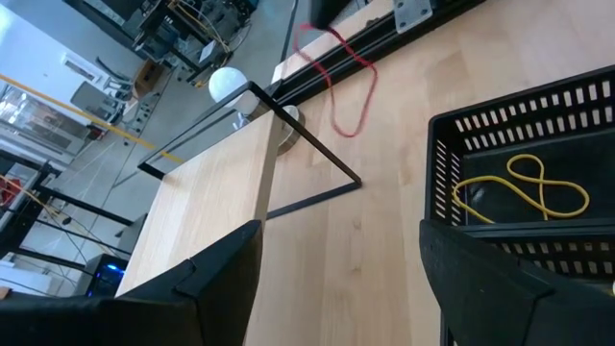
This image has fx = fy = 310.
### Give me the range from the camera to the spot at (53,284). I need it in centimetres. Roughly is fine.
Roughly 286 centimetres.

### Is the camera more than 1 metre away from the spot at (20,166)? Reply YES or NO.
YES.

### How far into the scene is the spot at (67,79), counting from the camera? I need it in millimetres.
4130 millimetres, roughly.

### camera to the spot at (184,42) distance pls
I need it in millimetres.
4205 millimetres.

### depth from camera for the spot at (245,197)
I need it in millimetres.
About 244 millimetres from the camera.

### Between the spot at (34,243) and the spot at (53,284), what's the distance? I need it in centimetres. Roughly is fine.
approx 57 centimetres

